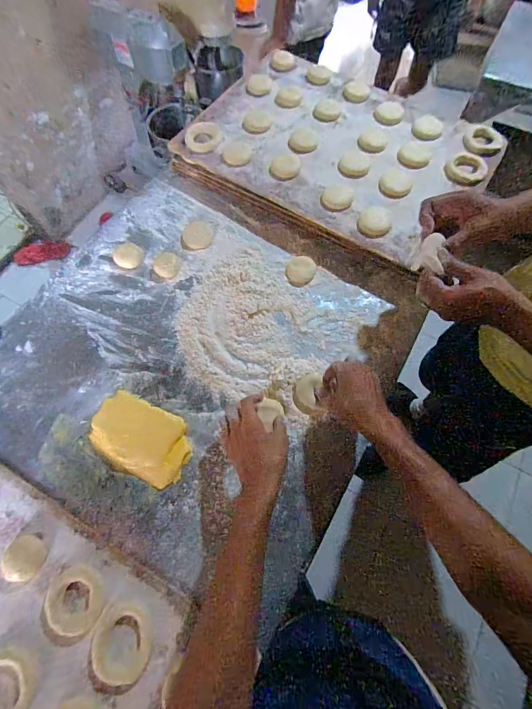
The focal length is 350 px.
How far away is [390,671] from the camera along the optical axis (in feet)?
1.235

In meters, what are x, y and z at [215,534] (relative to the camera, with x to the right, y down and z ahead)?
(-0.071, 0.253, 0.489)

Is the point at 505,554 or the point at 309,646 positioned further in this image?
the point at 309,646

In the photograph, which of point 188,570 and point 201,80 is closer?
point 188,570

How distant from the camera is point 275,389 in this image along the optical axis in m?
0.559

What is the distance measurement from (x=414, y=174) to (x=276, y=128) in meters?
0.312

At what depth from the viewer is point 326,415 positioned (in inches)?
21.41

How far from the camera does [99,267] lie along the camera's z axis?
66.8 cm

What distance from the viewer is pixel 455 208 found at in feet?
1.669

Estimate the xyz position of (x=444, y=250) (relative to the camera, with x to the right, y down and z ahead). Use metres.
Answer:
(0.260, -0.152, 0.508)

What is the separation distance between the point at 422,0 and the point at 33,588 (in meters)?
2.440

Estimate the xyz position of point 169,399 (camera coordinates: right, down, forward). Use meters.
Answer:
(-0.157, 0.073, 0.567)

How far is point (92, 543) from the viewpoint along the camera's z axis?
0.480m

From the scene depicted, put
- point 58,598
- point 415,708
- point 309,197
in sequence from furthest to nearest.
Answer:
point 309,197 > point 58,598 > point 415,708

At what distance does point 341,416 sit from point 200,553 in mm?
278

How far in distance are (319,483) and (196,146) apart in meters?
0.705

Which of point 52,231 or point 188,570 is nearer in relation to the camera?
point 188,570

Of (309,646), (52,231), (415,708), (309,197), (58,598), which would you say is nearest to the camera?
(415,708)

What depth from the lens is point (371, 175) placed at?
27.75 inches

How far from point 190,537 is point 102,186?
1977 mm

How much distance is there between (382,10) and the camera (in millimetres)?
1643

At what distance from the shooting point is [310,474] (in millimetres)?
523

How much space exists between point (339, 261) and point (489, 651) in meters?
0.580
